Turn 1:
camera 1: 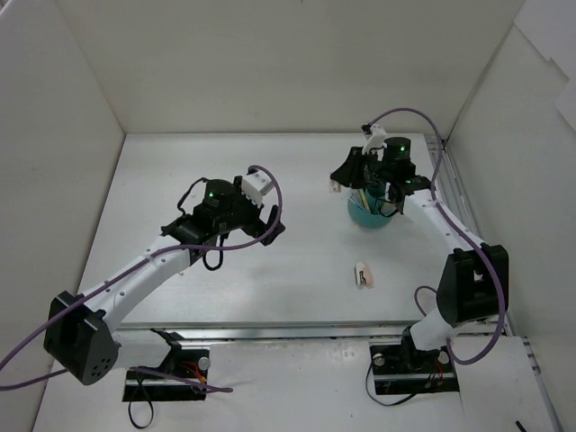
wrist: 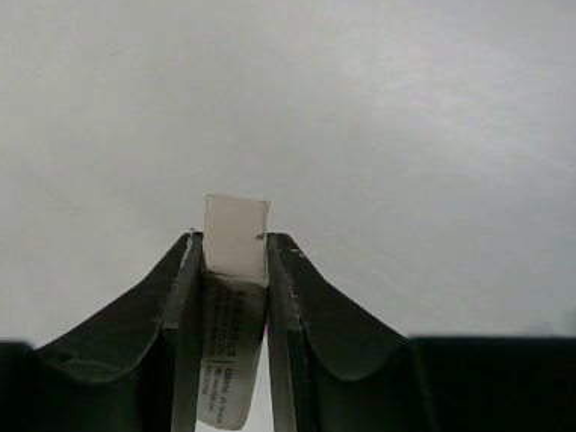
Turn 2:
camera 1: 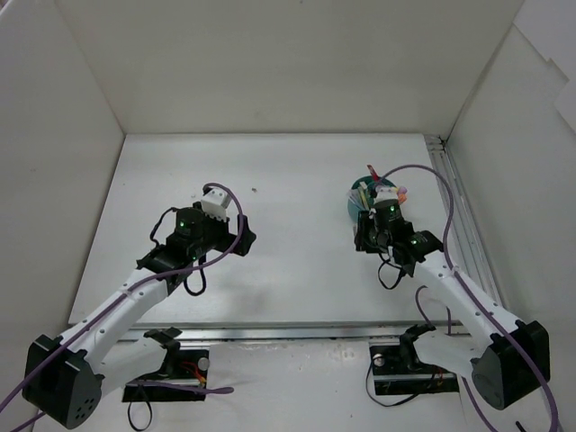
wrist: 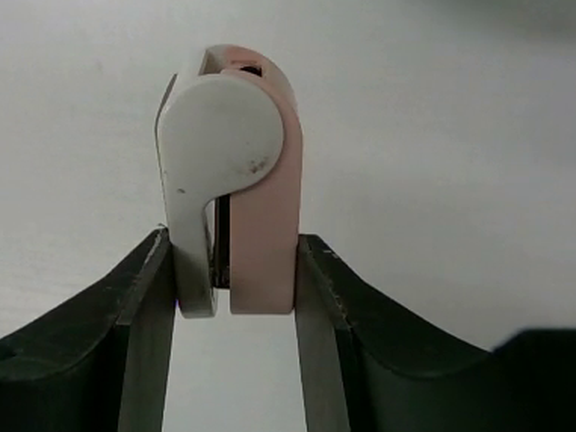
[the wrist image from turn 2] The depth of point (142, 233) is 265 millimeters.
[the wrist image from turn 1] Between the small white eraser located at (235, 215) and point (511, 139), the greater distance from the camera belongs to point (511, 139).
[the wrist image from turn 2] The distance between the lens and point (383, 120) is 247 millimeters.
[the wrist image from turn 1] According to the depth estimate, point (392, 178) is 342 millimeters from the camera.
